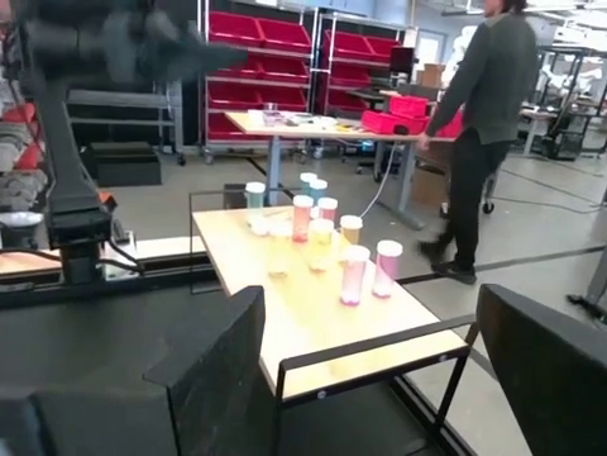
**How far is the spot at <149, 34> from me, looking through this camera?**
Roughly 0.38 m

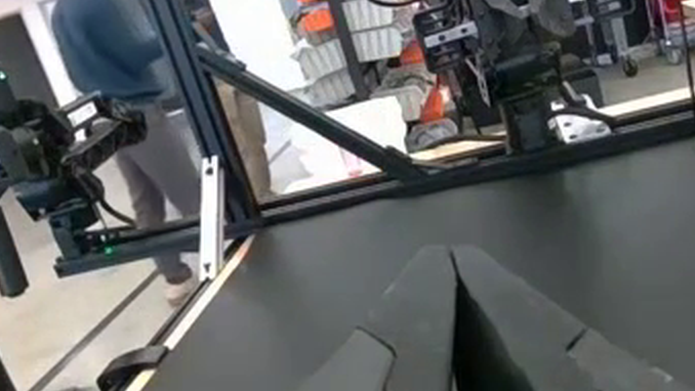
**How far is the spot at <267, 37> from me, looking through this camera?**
Roughly 4.92 m

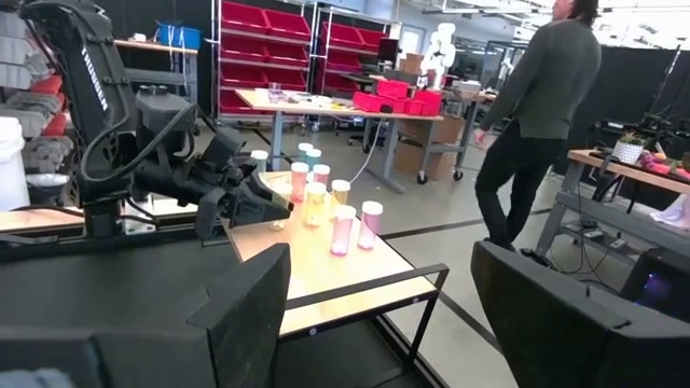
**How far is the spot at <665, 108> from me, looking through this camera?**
Roughly 2.51 m

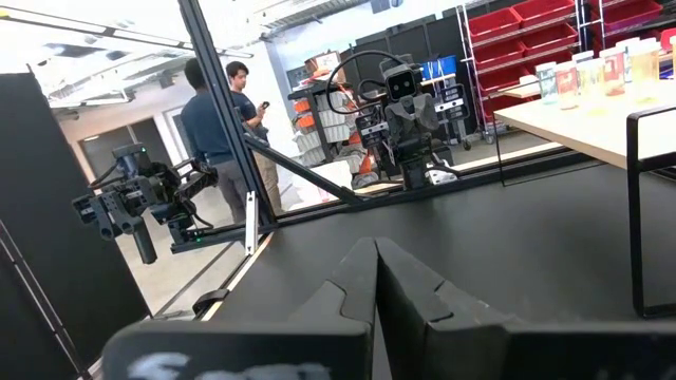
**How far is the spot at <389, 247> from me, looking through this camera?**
Roughly 0.09 m

